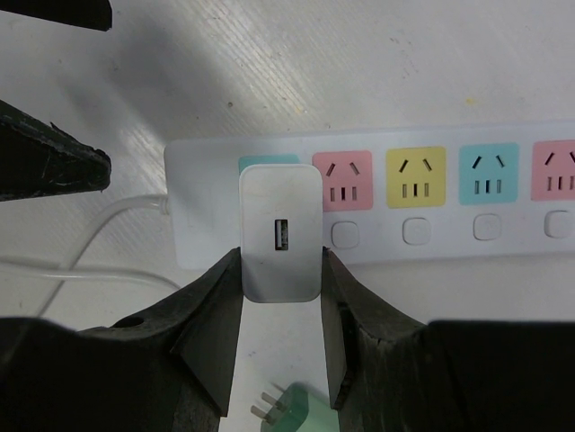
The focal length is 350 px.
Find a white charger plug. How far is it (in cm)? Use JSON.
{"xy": [280, 195], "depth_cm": 13.3}
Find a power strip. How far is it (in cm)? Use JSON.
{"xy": [482, 191], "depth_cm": 20.3}
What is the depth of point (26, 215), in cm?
23.7
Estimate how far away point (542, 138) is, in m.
0.198
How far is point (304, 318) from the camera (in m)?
0.247
